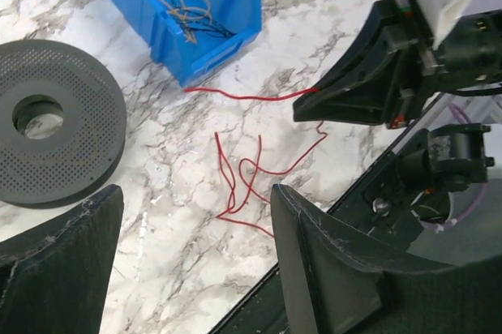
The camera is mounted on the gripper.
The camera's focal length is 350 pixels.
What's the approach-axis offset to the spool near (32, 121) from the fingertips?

239 millimetres.

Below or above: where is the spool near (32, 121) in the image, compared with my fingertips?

Above.

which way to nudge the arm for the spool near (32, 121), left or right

Left.

